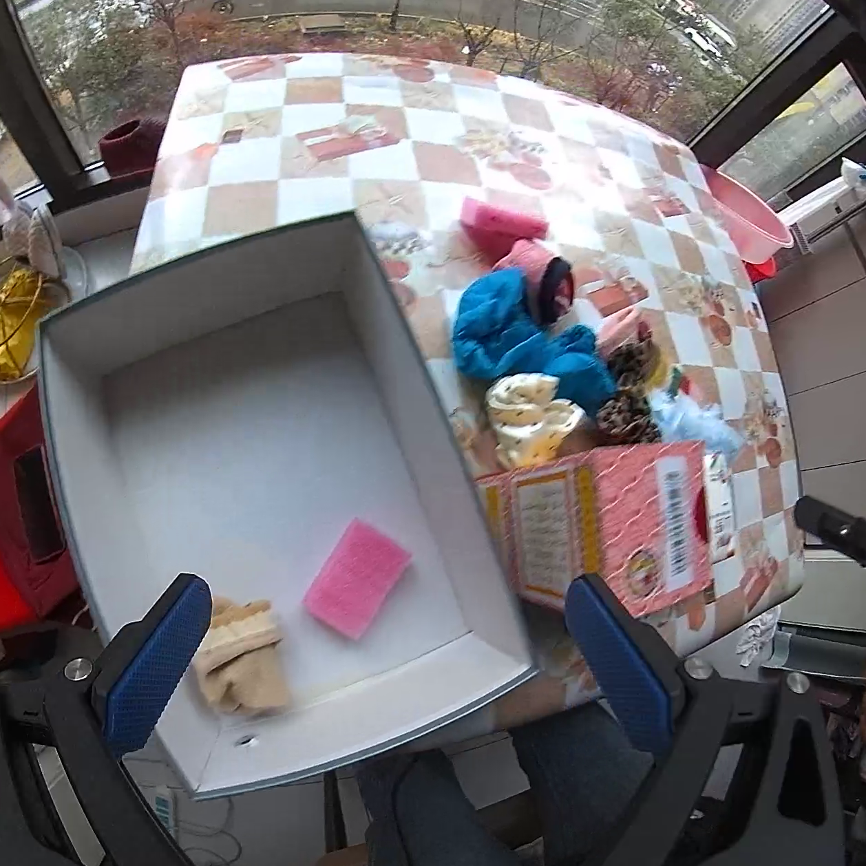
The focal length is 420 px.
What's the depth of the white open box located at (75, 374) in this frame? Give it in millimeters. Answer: ~215 millimeters.
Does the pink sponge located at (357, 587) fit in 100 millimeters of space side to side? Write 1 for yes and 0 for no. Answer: 1
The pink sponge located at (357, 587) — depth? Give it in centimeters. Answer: ~26.2 centimeters.
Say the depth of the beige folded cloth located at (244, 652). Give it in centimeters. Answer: ~22.0 centimeters.
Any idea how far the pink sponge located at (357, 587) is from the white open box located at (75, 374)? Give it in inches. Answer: ~9.2 inches.
